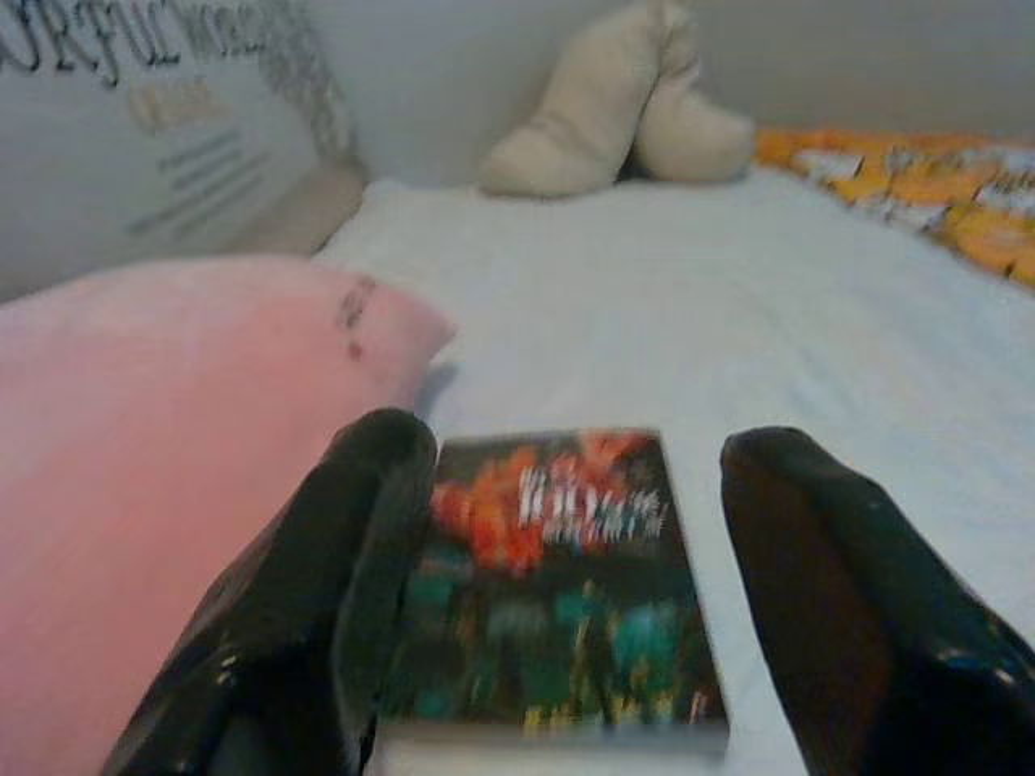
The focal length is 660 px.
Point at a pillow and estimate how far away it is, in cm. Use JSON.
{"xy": [573, 146], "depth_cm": 105.9}
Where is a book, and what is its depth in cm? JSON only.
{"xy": [552, 626], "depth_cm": 28.8}
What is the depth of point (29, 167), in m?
0.455
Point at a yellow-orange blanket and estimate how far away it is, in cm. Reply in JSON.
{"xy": [961, 189], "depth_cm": 93.4}
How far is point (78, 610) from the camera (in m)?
0.191
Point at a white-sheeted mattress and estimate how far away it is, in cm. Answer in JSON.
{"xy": [699, 314], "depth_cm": 61.2}
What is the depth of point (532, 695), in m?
0.262
